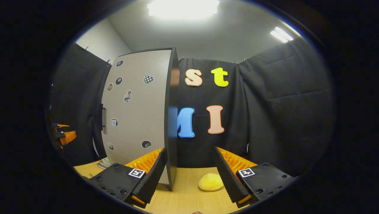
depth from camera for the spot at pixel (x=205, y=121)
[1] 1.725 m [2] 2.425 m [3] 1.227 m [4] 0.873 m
[4]
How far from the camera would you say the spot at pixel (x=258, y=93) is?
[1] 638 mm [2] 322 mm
[1]
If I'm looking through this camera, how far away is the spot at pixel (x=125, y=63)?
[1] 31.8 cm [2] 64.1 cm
[1]
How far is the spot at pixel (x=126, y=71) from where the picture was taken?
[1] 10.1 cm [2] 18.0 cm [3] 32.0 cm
[3]
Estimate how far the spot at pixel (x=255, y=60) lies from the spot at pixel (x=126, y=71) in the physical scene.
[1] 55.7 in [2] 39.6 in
[2]
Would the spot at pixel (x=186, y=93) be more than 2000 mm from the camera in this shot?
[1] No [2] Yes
[1]
